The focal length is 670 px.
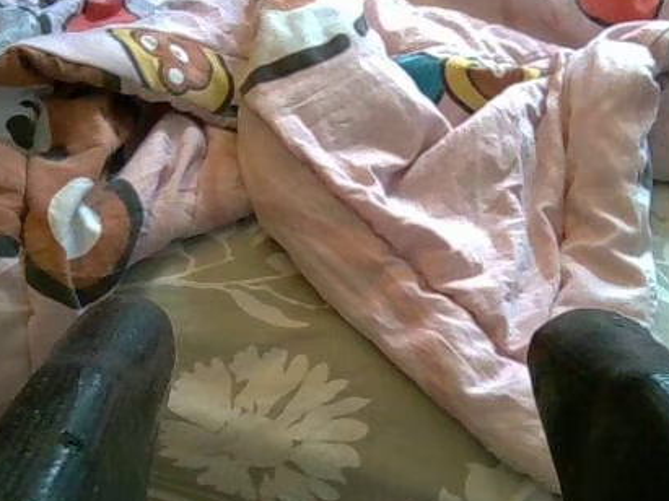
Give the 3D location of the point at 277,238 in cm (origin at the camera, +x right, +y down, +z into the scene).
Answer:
(-3.0, -0.6, 35.2)

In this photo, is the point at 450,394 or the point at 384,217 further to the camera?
the point at 384,217

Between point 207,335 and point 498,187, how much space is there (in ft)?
0.59

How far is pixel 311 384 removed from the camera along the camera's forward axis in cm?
32.7

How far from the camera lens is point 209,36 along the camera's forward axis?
41.2 cm

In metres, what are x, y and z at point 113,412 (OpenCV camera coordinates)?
(-0.024, 0.017, 0.068)

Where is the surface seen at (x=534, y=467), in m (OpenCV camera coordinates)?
(0.089, 0.097, 0.288)

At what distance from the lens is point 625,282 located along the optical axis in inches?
13.40

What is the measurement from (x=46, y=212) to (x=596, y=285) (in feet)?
0.90

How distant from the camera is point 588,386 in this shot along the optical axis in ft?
0.27

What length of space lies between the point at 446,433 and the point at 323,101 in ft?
0.60

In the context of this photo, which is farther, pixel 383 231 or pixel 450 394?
pixel 383 231

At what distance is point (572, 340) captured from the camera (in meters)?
0.09

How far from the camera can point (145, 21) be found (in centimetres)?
40.5

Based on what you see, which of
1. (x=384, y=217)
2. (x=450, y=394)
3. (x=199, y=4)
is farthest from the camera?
(x=199, y=4)

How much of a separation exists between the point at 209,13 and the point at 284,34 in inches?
4.47

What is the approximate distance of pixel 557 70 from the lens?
0.41 meters

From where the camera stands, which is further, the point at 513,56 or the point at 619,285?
the point at 513,56

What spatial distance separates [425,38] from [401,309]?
217mm

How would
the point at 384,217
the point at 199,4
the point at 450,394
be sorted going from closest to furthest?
the point at 450,394 < the point at 384,217 < the point at 199,4

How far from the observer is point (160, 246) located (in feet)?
1.14

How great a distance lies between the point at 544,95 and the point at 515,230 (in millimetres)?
107

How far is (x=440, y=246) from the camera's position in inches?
13.01
